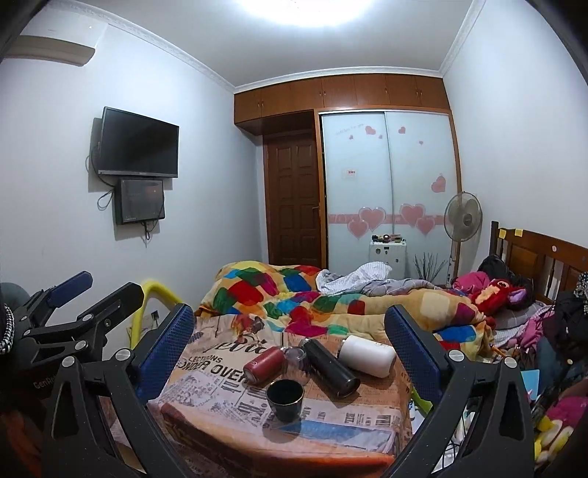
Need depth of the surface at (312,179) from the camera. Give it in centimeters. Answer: 299.0 cm
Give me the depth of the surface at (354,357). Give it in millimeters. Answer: 484 mm
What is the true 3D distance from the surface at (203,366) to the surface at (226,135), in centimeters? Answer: 246.9 cm
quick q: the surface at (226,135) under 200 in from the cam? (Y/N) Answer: Y
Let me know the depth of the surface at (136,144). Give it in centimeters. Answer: 118.3 cm
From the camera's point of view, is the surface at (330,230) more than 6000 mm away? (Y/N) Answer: N
